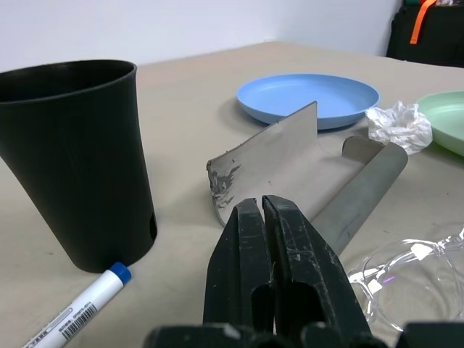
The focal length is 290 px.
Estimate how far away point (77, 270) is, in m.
0.176
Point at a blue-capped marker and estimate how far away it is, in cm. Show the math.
Location: (80, 310)
Endpoints: (71, 303), (88, 321)
Size in pixels = sqrt((88 - 71)**2 + (321 - 303)**2) = 25 px
True size ~ 1.3 cm
Depth = focal length * true size / size in pixels = 290 * 1.3 / 25 = 15.1 cm
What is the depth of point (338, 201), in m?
0.183
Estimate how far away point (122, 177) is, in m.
0.147
